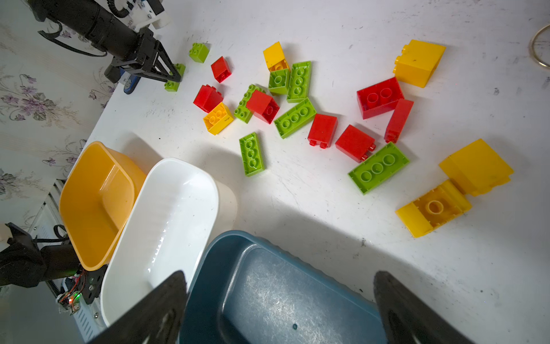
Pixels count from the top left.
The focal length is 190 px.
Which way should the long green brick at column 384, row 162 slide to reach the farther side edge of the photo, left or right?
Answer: left
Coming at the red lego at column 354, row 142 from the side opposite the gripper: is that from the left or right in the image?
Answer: right
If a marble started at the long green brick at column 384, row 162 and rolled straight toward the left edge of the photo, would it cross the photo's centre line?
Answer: yes
